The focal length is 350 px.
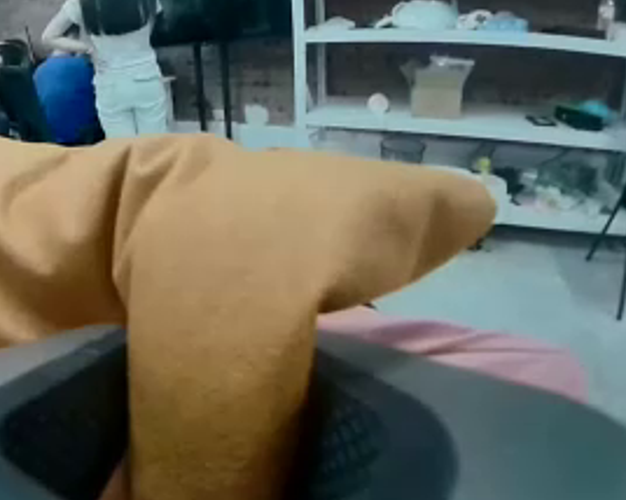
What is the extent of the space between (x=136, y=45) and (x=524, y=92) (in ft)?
7.161

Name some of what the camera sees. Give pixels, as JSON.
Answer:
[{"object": "fabric", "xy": [211, 384]}]

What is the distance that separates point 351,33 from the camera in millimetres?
1497

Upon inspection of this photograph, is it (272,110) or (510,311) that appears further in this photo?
(272,110)

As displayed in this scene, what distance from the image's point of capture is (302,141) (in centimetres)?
180.2

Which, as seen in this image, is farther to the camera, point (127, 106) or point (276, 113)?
point (276, 113)

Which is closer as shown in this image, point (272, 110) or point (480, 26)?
point (480, 26)

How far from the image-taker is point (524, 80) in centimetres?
191.0

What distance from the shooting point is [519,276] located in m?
1.712

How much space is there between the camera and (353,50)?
2003mm

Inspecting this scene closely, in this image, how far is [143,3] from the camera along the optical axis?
1.101m

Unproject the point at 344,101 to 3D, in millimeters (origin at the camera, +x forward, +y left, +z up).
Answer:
(2032, -221, 867)

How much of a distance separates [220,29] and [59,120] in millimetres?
1091

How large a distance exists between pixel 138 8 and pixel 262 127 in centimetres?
137.3

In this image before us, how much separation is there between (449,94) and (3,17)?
14.187 feet

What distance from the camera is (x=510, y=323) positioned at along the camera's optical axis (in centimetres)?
148.7

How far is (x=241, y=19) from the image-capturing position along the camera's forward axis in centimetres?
167.6

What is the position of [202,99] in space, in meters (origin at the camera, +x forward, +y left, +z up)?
(2.110, 0.711, 0.992)
